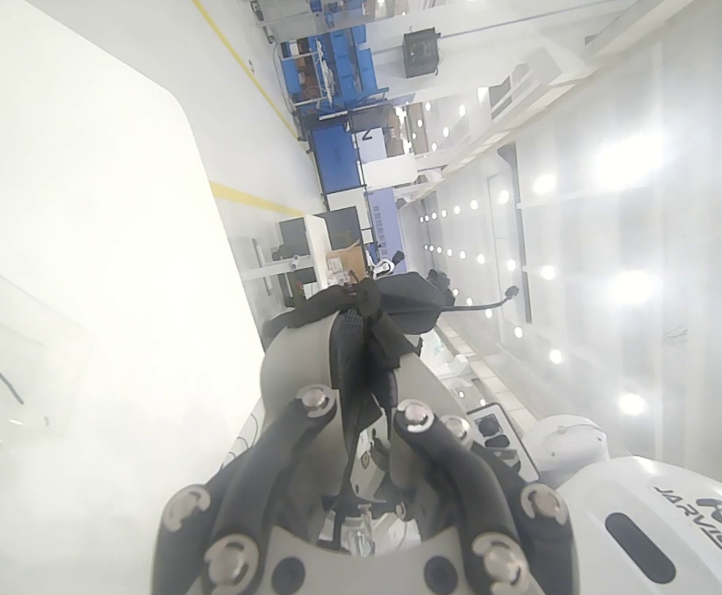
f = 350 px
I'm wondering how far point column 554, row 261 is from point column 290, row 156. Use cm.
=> 401 centimeters
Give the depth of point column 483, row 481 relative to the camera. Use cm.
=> 7 centimeters
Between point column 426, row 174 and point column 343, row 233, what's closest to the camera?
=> point column 343, row 233
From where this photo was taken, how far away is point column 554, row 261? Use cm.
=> 518 centimeters
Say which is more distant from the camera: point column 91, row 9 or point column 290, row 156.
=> point column 290, row 156
